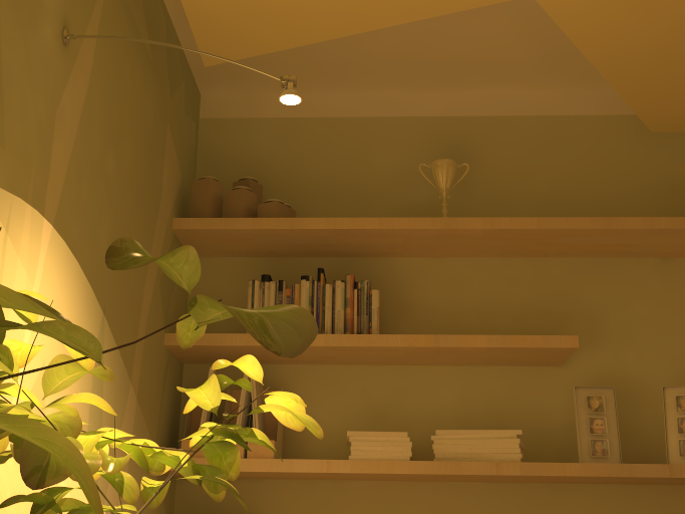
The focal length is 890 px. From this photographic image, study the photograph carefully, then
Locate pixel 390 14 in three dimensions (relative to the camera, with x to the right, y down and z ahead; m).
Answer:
(0.13, -0.68, 2.53)

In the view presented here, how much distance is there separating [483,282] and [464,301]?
0.33 ft

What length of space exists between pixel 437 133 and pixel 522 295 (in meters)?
0.70

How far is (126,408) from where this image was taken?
8.01ft

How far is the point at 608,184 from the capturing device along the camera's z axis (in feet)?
10.8

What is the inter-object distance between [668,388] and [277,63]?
1.76 m

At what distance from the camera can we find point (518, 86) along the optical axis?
3.40m

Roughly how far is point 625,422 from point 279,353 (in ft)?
9.57

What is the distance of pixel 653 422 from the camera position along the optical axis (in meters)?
3.02

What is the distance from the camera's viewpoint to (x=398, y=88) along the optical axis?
3427mm

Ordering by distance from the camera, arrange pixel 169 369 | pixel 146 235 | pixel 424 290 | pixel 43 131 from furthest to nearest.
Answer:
pixel 424 290 → pixel 169 369 → pixel 146 235 → pixel 43 131

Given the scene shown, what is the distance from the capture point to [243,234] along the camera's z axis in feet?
9.96

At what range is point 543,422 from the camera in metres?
3.04

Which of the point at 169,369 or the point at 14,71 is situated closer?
the point at 14,71

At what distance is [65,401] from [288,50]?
8.24 feet

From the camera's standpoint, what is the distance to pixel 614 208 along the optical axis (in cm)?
327

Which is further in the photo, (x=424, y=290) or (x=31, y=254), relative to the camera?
(x=424, y=290)

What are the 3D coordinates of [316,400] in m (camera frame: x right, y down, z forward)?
(-0.09, 0.50, 3.09)

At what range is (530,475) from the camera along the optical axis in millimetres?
2692

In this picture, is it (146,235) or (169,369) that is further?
(169,369)

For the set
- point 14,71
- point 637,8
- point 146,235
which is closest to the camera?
point 14,71

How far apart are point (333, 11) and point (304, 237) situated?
824 mm

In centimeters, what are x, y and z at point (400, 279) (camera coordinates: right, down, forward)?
(21, 8, 322)
